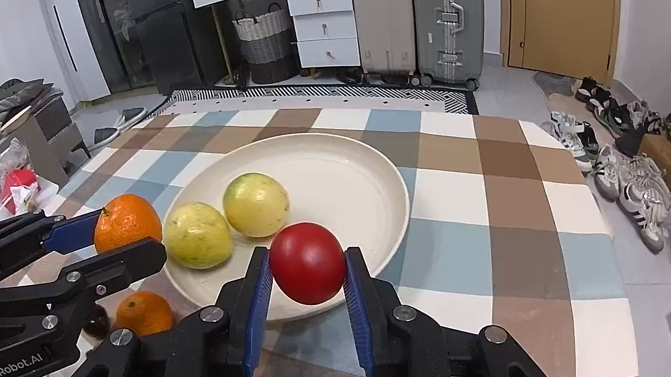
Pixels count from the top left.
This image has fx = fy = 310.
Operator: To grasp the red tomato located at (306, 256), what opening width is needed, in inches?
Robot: 1.1 inches.
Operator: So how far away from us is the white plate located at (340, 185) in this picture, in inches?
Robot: 10.5 inches.
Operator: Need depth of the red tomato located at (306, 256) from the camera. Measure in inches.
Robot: 4.2 inches.
